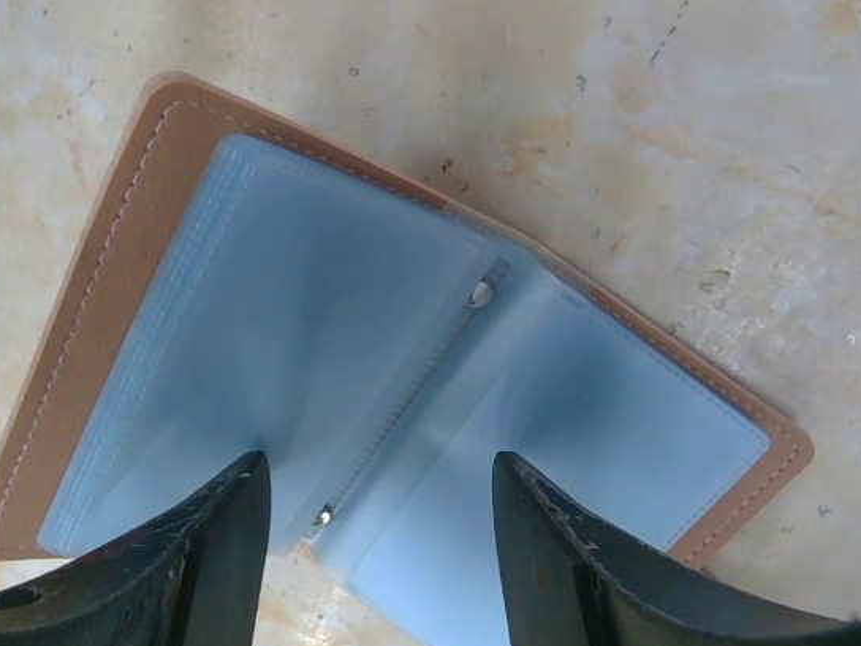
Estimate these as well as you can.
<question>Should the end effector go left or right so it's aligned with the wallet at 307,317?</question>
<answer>Left for the wallet at 307,317.</answer>
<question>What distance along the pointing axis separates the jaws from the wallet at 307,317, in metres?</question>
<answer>0.007 metres.</answer>
